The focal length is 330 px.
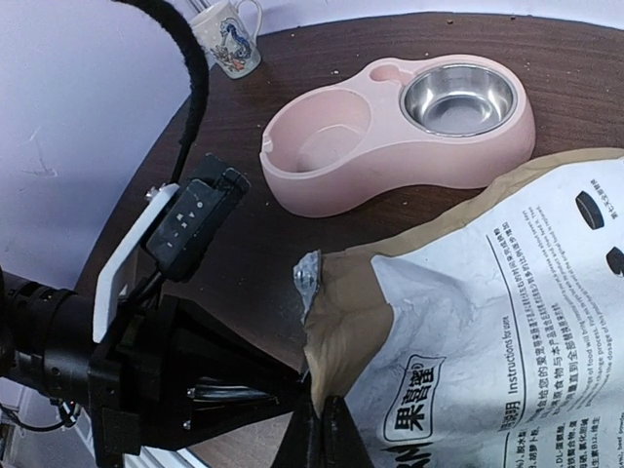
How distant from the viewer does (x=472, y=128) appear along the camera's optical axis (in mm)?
303

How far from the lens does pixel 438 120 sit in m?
0.322

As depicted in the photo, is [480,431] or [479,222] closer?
[480,431]

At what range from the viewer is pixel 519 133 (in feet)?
0.826

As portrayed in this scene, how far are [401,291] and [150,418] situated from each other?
14.4cm

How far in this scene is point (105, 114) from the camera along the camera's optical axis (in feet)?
1.785

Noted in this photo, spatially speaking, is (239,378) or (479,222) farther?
(479,222)

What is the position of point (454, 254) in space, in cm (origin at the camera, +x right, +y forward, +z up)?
(8.9, 20.1, -1.5)

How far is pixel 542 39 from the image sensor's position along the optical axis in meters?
0.337

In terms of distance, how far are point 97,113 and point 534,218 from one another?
71.1cm

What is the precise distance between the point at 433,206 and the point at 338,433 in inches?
10.27

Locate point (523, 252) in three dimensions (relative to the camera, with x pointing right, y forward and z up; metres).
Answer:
(0.130, 0.181, -0.013)

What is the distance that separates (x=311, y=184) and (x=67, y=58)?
0.561m

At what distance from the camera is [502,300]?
6.75 inches

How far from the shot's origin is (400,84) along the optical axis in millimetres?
324

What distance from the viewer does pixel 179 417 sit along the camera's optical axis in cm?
13.1

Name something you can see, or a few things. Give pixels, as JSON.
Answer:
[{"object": "pink double bowl", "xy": [341, 146]}]

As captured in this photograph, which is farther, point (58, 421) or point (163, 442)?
point (58, 421)
